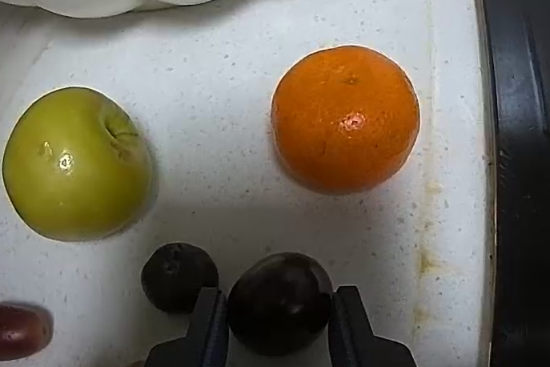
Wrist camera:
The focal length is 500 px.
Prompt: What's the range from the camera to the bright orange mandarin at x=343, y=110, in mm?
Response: ~134 mm

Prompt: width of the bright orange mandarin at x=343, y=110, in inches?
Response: ~1.7 in

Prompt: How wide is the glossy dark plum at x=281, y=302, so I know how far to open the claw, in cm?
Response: ~2.8 cm

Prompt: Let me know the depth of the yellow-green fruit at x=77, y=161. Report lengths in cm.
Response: ~13.0 cm

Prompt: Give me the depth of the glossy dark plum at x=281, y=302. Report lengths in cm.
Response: ~11.7 cm

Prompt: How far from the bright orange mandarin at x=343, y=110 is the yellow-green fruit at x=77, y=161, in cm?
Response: ~7.5 cm

